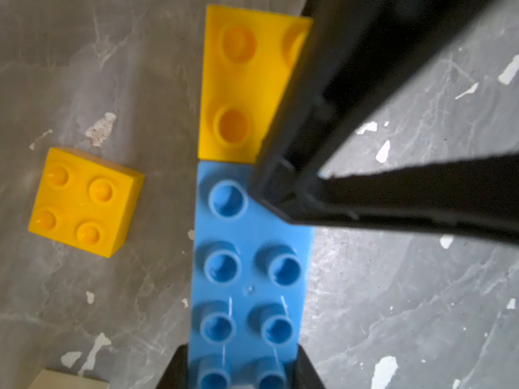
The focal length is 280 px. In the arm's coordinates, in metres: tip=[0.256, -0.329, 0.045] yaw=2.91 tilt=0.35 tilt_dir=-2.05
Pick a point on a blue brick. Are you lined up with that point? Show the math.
Blue brick: pixel (252, 252)
Spot straight below the gripper: (233, 361)
Error right in the image: about 0.004 m
Error up in the image: about 0.041 m
Image right, in the arm's axes = (cos(yaw), sin(yaw)) = (cos(2.91), sin(2.91)) = (-0.973, 0.230)
Image up, in the arm's axes = (-sin(yaw), cos(yaw)) = (-0.230, -0.973)
Move = error right * image right + error up * image up = 0.004 * (-0.973, 0.230) + 0.041 * (-0.230, -0.973) = (-0.013, -0.039) m
New position = tip + move = (0.256, -0.329) + (-0.013, -0.039) = (0.243, -0.368) m
Length of the move = sqrt((-0.013)^2 + (-0.039)^2) = 0.041 m
Lined up (within 0.02 m)? 0.041 >= 0.02, so no
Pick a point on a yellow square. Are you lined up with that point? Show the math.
Yellow square: pixel (89, 190)
Spot straight below the gripper: (233, 361)
Error right in the image: about -0.051 m
Error up in the image: about 0.054 m
Image right, in the arm's axes = (cos(yaw), sin(yaw)) = (cos(2.91), sin(2.91)) = (-0.973, 0.230)
Image up, in the arm's axes = (-sin(yaw), cos(yaw)) = (-0.230, -0.973)
Move = error right * image right + error up * image up = -0.051 * (-0.973, 0.230) + 0.054 * (-0.230, -0.973) = (0.037, -0.064) m
New position = tip + move = (0.256, -0.329) + (0.037, -0.064) = (0.293, -0.393) m
Length of the move = sqrt(0.037^2 + (-0.064)^2) = 0.074 m
Lined up (within 0.02 m)? 0.074 >= 0.02, so no
